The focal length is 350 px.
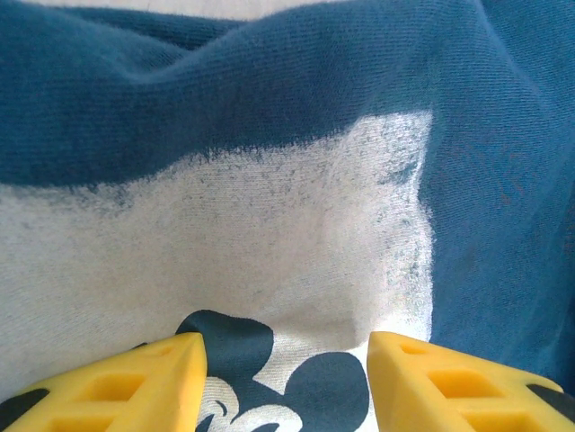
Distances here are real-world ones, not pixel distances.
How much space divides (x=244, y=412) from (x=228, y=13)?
0.331 ft

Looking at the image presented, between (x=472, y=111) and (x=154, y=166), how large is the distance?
0.080 meters

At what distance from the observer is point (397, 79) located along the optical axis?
7.9cm

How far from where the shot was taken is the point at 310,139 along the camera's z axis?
7.4cm

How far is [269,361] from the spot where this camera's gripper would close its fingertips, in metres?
0.008

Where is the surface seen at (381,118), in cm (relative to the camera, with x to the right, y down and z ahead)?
(2.3, -2.3, 8.2)

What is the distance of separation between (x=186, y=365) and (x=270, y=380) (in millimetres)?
31

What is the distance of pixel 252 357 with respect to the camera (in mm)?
94

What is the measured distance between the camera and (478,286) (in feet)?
0.385

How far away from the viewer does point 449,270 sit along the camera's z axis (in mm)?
107

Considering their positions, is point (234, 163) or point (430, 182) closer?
point (234, 163)

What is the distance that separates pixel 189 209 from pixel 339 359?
63 mm

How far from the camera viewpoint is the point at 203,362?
0.299ft

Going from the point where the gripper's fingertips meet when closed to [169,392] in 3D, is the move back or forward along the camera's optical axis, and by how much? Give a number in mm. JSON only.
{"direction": "back", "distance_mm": 25}

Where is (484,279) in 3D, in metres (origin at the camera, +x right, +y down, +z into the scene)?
(0.068, 0.021, 0.118)

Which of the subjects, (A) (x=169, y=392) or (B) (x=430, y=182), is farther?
(B) (x=430, y=182)

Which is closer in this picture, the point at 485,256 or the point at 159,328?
the point at 159,328

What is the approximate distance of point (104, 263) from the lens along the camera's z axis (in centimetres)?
6.7

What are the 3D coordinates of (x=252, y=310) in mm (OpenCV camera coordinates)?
(-8, 24, 89)

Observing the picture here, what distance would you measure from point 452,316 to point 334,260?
5.4 cm

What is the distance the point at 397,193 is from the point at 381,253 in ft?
0.054

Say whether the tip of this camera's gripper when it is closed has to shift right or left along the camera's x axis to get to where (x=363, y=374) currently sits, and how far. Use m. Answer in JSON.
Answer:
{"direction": "right", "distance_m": 0.023}

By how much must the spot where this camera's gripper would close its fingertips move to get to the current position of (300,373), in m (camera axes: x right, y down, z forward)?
(0.004, 0.010, 0.008)

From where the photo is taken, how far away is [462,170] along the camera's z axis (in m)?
0.096

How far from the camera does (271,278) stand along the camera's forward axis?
0.085 metres
